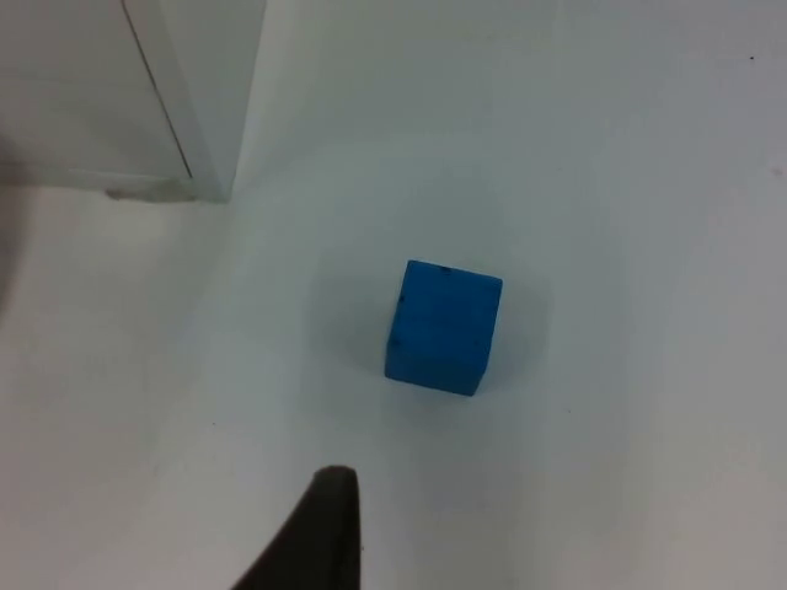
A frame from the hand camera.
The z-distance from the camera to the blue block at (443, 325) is 0.369m.
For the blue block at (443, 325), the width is 0.050m.
